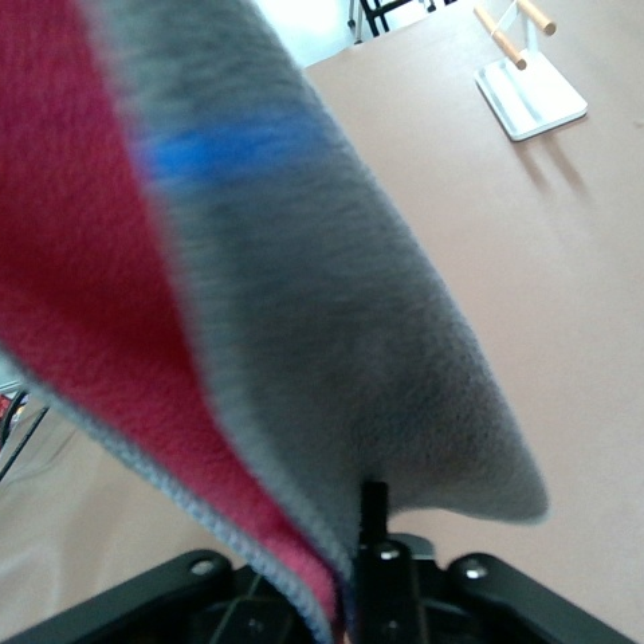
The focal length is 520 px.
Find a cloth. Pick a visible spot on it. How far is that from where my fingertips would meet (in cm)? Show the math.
Where the fingertips would meet: at (355, 513), depth ~ 16.4 cm
Cloth: at (218, 291), depth ~ 9.9 cm
Forward = object depth - fingertip depth = 9.9 - 16.4 = -6.5 cm
Right of the fingertips ~ -2.2 cm
Down from the fingertips ~ -6.6 cm
Straight-line distance = sqrt(forward**2 + right**2 + down**2) = sqrt((-6.5)**2 + (-2.2)**2 + (-6.6)**2) = 9.5 cm
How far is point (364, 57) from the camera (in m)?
1.095
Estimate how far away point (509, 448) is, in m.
0.163
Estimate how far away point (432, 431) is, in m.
0.146
